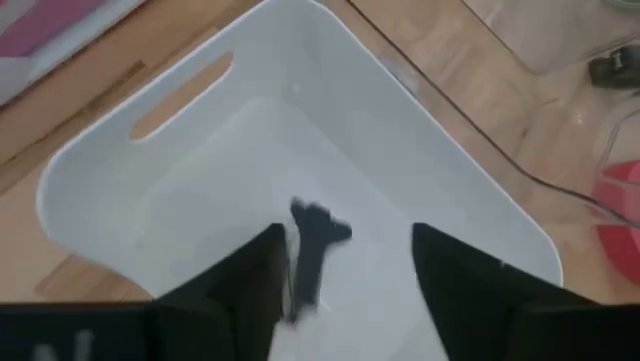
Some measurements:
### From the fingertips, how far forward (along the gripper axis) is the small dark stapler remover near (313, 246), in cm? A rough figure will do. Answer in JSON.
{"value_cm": 8}

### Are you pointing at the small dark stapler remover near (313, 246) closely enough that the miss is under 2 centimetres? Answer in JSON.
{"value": false}

